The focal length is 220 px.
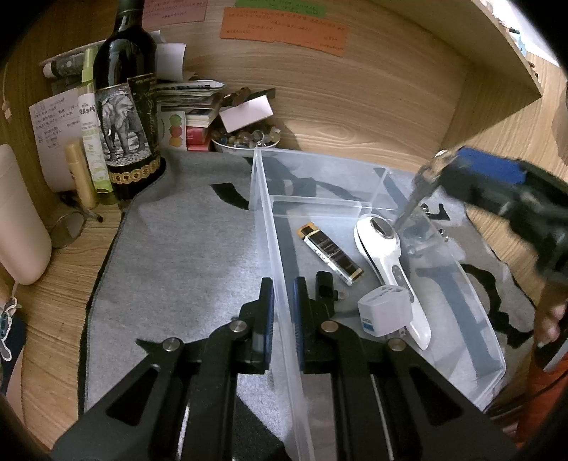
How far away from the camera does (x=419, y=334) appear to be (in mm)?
149

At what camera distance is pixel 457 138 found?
0.362m

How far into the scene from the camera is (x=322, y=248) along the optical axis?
8.24 inches

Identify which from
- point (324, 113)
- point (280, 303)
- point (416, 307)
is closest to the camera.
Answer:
point (280, 303)

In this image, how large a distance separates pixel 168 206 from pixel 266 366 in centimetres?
21.4

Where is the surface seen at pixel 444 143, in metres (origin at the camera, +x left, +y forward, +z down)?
(-0.400, 0.404, -0.213)

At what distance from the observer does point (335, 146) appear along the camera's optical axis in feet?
1.343

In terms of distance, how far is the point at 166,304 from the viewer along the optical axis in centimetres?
15.0

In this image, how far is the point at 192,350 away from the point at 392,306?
13.7cm

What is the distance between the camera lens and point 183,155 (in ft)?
0.840

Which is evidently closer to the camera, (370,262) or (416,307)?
(416,307)

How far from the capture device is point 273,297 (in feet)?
0.333

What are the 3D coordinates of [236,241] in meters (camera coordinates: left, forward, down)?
(0.047, 0.212, 0.013)

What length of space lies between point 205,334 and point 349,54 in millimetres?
443

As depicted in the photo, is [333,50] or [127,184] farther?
[333,50]

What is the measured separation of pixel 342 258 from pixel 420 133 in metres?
0.408

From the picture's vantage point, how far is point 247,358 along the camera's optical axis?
6.5cm

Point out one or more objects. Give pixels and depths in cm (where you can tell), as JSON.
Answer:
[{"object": "clear bin", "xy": [270, 220]}, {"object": "white adapter", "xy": [385, 314], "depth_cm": 14.0}, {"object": "black-gold lighter", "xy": [332, 254], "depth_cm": 20.7}]
